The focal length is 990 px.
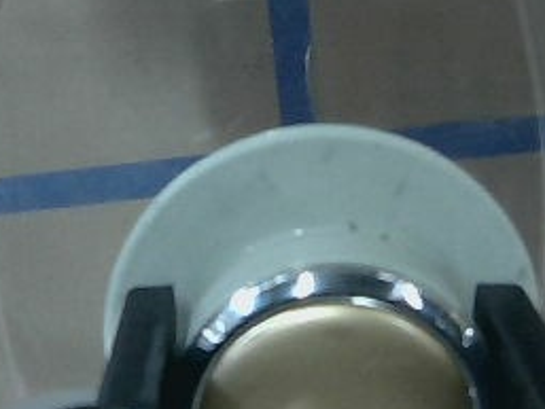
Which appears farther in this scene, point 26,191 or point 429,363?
point 26,191

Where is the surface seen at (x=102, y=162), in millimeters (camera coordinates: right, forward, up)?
(-44, 255, 11)

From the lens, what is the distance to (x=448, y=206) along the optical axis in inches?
6.21

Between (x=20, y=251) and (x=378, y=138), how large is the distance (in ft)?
0.445

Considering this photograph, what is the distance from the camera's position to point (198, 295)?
0.154 m

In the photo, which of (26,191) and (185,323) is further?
(26,191)

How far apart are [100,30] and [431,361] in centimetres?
14.3

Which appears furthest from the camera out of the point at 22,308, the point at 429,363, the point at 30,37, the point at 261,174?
the point at 22,308

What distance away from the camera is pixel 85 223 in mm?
261

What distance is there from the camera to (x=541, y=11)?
0.248 m

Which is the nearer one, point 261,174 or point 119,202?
point 261,174

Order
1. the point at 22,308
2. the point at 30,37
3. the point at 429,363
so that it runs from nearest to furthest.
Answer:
the point at 429,363
the point at 30,37
the point at 22,308

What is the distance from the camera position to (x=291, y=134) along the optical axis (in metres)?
0.157

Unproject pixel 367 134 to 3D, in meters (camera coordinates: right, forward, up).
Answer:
(0.015, 0.157, 0.011)

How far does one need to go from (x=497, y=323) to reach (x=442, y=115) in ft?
0.391

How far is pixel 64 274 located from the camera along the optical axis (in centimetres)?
26.5

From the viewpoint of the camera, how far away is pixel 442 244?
0.156 m

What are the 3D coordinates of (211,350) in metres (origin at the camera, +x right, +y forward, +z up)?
(-0.008, 0.135, -0.019)

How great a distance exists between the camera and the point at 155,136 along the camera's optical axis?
25.4 cm

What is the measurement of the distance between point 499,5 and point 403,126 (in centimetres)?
3.9

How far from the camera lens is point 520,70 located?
25.3cm

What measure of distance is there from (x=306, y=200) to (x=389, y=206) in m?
0.013

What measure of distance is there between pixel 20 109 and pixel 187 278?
11.2 cm
